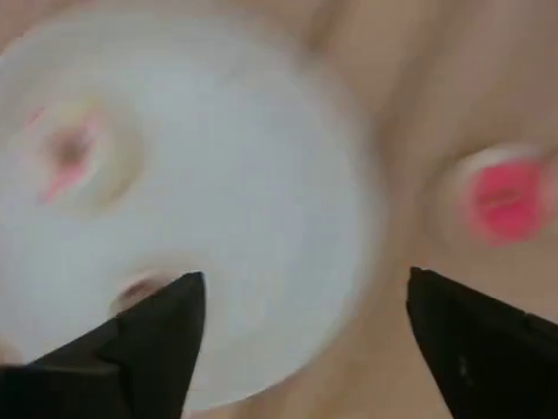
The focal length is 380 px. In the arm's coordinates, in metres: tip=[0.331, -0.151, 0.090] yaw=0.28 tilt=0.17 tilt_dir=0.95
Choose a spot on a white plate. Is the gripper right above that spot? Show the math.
White plate: pixel (243, 175)
Spot straight below the gripper: (266, 211)
Gap right in the picture ≈ -0.011 m
Gap up in the picture ≈ 0.018 m
Picture right, in the arm's axes = (cos(yaw), sin(yaw)) = (cos(0.28), sin(0.28)) = (0.961, 0.276)
Picture up, in the arm's axes = (-sin(yaw), cos(yaw)) = (-0.276, 0.961)
Move = gap right * picture right + gap up * picture up = -0.011 * (0.961, 0.276) + 0.018 * (-0.276, 0.961) = (-0.016, 0.014) m
Goal = tip + move = (0.331, -0.151) + (-0.016, 0.014) = (0.315, -0.137) m
Distance to move = sqrt((-0.016)^2 + 0.014^2) = 0.021 m
Lined up (within 0.02 m)? 0.021 >= 0.02, so no
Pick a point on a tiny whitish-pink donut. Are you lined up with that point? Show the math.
Tiny whitish-pink donut: pixel (69, 144)
Spot straight below the gripper: (266, 211)
Gap right in the picture ≈ -0.090 m
Gap up in the picture ≈ 0.034 m
Picture right, in the arm's axes = (cos(yaw), sin(yaw)) = (cos(0.28), sin(0.28)) = (0.961, 0.276)
Picture up, in the arm's axes = (-sin(yaw), cos(yaw)) = (-0.276, 0.961)
Move = gap right * picture right + gap up * picture up = -0.090 * (0.961, 0.276) + 0.034 * (-0.276, 0.961) = (-0.096, 0.008) m
Goal = tip + move = (0.331, -0.151) + (-0.096, 0.008) = (0.235, -0.143) m
Distance to move = sqrt((-0.096)^2 + 0.008^2) = 0.096 m
Lined up (within 0.02 m)? 0.096 >= 0.02, so no
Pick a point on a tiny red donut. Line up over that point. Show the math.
Tiny red donut: pixel (503, 198)
Spot straight below the gripper: (266, 211)
Gap right in the picture ≈ 0.125 m
Gap up in the picture ≈ 0.005 m
Picture right, in the arm's axes = (cos(yaw), sin(yaw)) = (cos(0.28), sin(0.28)) = (0.961, 0.276)
Picture up, in the arm's axes = (-sin(yaw), cos(yaw)) = (-0.276, 0.961)
Move = gap right * picture right + gap up * picture up = 0.125 * (0.961, 0.276) + 0.005 * (-0.276, 0.961) = (0.119, 0.039) m
Goal = tip + move = (0.331, -0.151) + (0.119, 0.039) = (0.450, -0.112) m
Distance to move = sqrt(0.119^2 + 0.039^2) = 0.125 m
Lined up before the move (within 0.02 m)? 0.125 >= 0.02, so no
